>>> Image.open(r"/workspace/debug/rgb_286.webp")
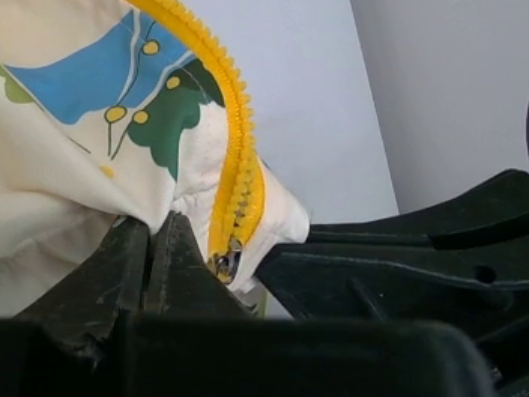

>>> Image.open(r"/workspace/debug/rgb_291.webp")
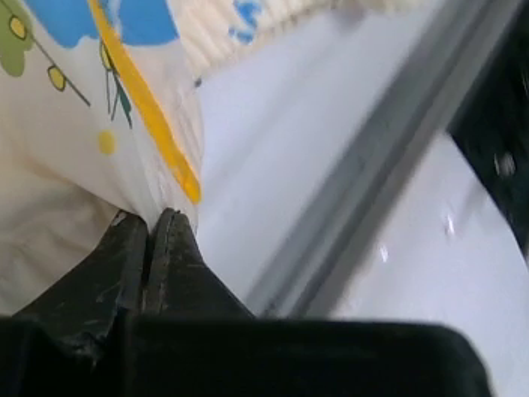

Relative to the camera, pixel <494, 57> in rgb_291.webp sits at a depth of 39.9 cm.
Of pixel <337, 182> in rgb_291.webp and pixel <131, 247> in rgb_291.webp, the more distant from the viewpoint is pixel <337, 182> in rgb_291.webp.
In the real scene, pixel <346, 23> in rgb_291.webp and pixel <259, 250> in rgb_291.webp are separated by 14.0 cm, point to point.
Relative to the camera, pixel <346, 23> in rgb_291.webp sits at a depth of 33.3 cm.
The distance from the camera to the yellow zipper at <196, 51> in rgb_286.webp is 16.7 cm.
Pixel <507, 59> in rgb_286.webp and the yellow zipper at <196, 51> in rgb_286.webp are 61.6 cm apart.
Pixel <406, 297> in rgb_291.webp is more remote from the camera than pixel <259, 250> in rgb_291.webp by 5.4 cm.
